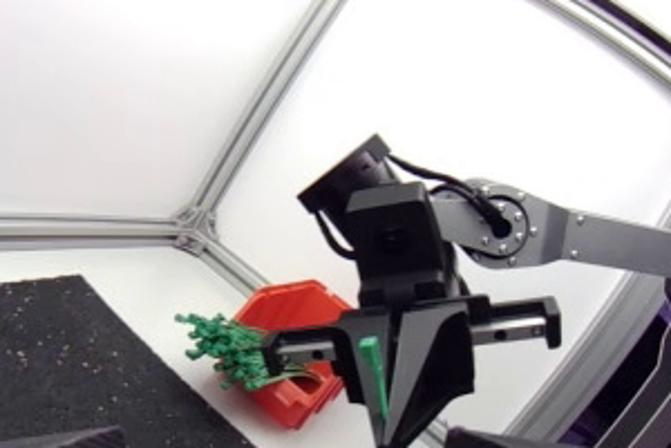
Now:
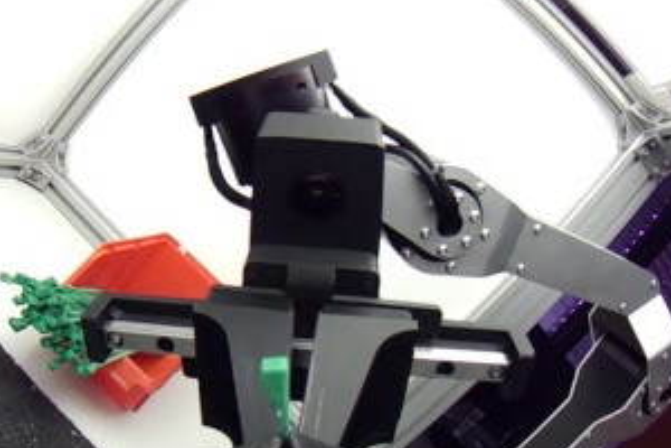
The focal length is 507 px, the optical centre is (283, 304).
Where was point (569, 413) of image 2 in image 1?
[659, 378]
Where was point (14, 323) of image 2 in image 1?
[190, 354]
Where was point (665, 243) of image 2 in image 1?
out of view
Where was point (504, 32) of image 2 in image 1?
[575, 53]
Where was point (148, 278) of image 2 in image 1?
[304, 315]
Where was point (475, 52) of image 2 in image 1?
[554, 77]
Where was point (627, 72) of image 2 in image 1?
out of view
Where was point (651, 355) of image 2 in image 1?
out of view
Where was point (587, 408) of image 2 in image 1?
out of view
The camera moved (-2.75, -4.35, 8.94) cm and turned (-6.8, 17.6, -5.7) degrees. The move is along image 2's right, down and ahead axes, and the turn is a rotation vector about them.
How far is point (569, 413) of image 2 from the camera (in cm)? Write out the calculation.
In image 1: (659, 378)
Lens distortion: too large to triangulate
Depth: about 35.1 cm
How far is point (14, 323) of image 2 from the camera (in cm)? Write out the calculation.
In image 1: (190, 354)
Lens distortion: too large to triangulate
Depth: about 39.4 cm
